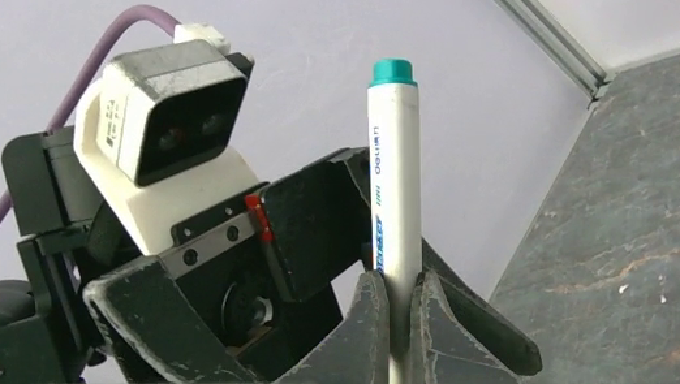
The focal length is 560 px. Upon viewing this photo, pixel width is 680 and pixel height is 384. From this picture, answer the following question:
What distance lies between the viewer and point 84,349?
0.874ft

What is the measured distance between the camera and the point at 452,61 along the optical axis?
2.435 feet

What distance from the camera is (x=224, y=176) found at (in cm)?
23.3

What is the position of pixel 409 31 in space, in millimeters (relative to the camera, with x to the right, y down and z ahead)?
(91, -204, 722)

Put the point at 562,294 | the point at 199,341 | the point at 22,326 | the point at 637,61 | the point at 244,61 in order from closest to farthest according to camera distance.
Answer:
the point at 199,341 → the point at 244,61 → the point at 22,326 → the point at 562,294 → the point at 637,61

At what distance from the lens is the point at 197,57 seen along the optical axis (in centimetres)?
20.3

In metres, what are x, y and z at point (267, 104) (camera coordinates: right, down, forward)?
(-0.079, -0.098, 0.662)

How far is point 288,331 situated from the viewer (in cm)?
22.8

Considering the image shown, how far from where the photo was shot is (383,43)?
0.710m

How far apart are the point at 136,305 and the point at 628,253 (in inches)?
18.90

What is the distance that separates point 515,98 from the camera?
77.3cm

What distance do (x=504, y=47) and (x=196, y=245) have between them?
66.4 centimetres

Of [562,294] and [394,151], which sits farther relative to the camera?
[562,294]

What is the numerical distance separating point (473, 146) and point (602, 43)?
0.762 feet

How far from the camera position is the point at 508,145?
768 mm

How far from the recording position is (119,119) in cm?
19.9

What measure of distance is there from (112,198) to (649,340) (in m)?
0.418

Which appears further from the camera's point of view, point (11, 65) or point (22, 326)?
point (11, 65)

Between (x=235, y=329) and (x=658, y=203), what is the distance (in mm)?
464

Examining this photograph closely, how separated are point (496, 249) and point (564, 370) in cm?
25.3

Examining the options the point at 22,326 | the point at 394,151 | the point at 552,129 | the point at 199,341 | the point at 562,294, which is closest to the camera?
the point at 394,151

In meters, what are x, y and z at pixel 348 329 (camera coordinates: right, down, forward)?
(0.002, 0.025, 0.102)

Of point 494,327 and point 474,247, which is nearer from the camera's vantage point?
point 494,327
